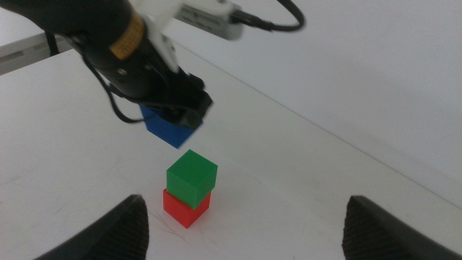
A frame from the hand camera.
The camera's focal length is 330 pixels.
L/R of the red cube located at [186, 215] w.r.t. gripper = left
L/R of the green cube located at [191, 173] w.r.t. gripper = left
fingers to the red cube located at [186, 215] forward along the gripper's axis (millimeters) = 298
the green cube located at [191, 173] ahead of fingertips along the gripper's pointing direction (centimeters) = 28.2
